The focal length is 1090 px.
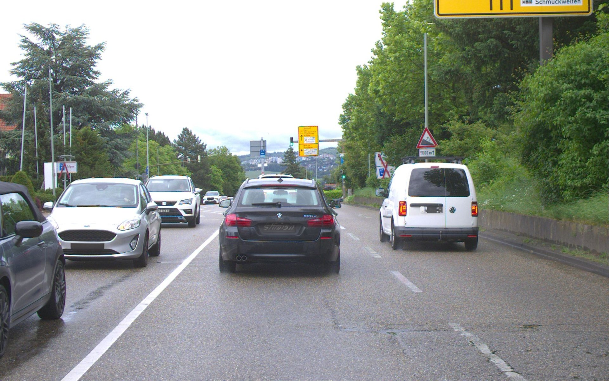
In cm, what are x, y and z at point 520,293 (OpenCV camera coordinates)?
(272, 132, 1356)

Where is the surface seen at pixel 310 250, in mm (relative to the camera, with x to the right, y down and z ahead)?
(113, 892, 15349)

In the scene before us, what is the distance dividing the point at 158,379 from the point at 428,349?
2.58 meters

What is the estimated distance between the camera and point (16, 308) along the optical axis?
915 centimetres

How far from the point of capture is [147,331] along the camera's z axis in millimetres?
10127

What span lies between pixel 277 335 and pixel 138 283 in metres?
4.91

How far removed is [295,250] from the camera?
49.5ft

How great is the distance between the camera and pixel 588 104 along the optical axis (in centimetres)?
2057

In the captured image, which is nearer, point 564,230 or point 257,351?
point 257,351

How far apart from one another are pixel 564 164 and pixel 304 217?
30.5 ft

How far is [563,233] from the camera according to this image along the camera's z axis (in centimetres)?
2234

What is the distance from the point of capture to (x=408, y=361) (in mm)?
8675

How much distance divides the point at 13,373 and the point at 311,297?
5.30 metres

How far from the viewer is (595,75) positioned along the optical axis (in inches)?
818

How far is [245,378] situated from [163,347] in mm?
1661

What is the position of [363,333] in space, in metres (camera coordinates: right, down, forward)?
(0.57, 1.37, 10.26)

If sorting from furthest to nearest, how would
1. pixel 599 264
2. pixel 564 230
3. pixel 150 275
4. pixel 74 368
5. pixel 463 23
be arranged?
pixel 463 23 > pixel 564 230 > pixel 599 264 > pixel 150 275 > pixel 74 368

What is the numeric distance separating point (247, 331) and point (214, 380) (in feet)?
7.73

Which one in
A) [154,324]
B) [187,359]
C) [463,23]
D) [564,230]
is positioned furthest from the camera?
[463,23]

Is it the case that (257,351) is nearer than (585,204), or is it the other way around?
(257,351)

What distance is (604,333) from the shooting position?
404 inches

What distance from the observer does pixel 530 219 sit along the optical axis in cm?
2546

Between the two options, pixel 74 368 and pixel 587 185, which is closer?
pixel 74 368
